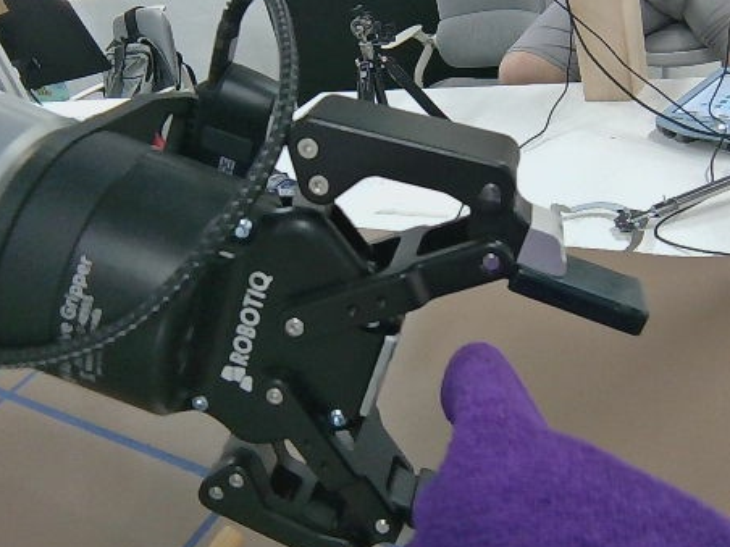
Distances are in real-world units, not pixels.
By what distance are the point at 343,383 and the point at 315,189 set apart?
63mm

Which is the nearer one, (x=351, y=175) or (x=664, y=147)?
(x=351, y=175)

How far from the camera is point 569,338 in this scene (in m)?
0.707

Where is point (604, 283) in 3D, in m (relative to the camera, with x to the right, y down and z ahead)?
(0.080, 0.003, 0.244)

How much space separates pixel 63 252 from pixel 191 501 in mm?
529

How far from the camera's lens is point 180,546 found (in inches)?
25.69

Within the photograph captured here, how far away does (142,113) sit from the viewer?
251mm

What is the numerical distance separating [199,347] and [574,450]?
0.123 metres

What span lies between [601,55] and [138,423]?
101.4 cm

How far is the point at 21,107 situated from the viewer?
0.772 ft

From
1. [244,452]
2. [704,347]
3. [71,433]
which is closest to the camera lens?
[244,452]

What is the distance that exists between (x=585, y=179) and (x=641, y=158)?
9.8 cm

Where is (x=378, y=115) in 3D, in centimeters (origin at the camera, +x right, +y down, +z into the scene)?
(0.4, -5.1, 23.6)

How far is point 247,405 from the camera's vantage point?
0.248 metres

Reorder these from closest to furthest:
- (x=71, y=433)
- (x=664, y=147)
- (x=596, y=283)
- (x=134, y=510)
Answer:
(x=596, y=283), (x=134, y=510), (x=71, y=433), (x=664, y=147)

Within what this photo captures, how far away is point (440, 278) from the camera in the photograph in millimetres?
222

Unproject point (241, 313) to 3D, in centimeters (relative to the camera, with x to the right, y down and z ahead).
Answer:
(-3.8, 1.2, 23.5)

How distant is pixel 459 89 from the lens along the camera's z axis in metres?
1.614

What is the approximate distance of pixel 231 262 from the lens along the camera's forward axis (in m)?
0.228

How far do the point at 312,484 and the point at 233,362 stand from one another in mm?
77

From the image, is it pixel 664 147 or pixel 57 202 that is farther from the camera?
pixel 664 147

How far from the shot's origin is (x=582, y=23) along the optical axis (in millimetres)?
1307

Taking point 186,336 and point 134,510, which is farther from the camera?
point 134,510
